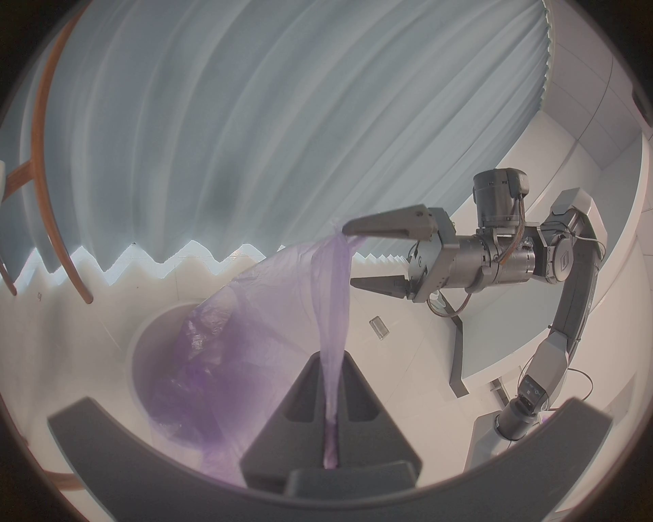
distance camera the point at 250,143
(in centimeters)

Estimated at 35.3 cm.

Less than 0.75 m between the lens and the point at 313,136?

Yes

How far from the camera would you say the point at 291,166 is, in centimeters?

I'd estimate 50.0 cm.

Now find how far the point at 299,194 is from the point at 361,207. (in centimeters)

Somewhere around 32.7 cm.

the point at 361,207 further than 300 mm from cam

Yes

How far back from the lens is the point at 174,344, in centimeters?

I'd estimate 24.4 cm.

